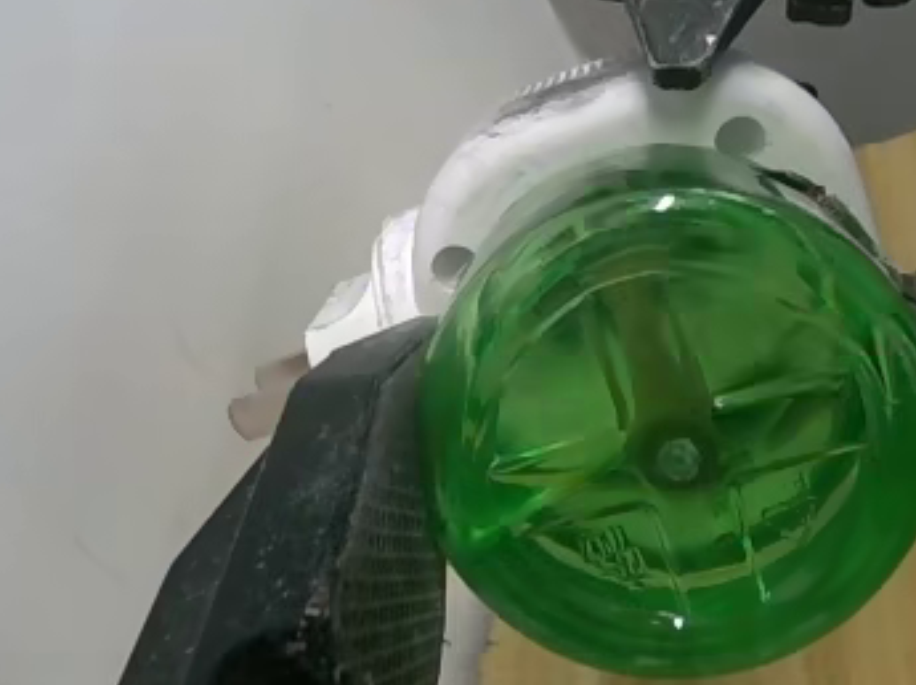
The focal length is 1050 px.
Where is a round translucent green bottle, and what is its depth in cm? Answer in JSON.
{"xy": [681, 396], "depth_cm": 9.3}
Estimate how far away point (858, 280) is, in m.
0.09
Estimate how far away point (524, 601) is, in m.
0.09
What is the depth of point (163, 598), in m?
0.07
